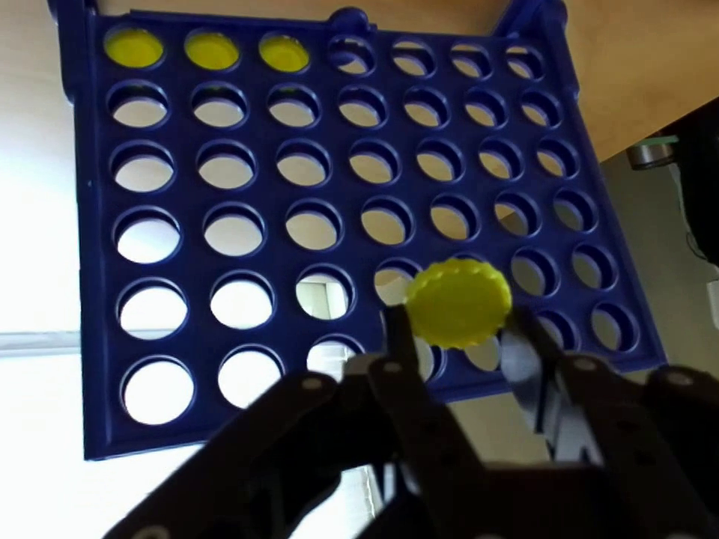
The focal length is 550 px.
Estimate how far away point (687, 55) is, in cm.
45.5
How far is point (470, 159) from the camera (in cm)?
28.1
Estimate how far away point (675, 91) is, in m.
0.505
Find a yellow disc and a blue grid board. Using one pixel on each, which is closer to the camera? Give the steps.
Yellow disc: pixel (458, 293), depth: about 16.2 cm
Blue grid board: pixel (269, 199), depth: about 24.7 cm
Depths: 16.2 < 24.7
Closer to the camera: yellow disc
